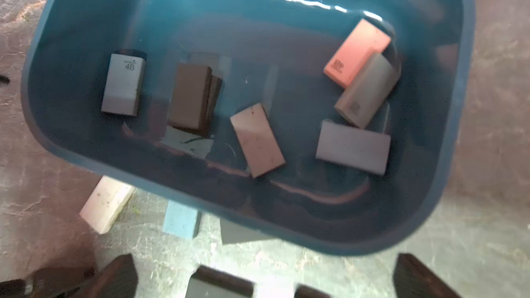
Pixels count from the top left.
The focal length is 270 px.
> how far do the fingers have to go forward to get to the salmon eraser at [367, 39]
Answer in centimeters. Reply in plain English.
Moving straight along its axis, the tool tip reaches the level of the salmon eraser at [367, 39] after 13cm.
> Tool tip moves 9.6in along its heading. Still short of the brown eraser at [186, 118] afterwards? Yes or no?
no
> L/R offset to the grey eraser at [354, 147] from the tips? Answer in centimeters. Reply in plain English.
The lateral move that lines the hand up with the grey eraser at [354, 147] is 6cm right.
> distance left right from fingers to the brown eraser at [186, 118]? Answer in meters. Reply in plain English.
I need to move sideways to line up with the brown eraser at [186, 118], and the move is 0.06m left.
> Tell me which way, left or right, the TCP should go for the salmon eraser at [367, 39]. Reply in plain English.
With the gripper as reference, the salmon eraser at [367, 39] sits to the right.
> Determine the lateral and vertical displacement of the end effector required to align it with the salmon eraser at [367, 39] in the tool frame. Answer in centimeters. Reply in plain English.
The alignment correction needed for the salmon eraser at [367, 39] in the gripper's own frame is 7cm right and 5cm up.
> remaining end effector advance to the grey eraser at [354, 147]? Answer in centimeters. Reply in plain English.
The forward distance from the fingertips along the gripper's axis to the grey eraser at [354, 147] is 9cm.
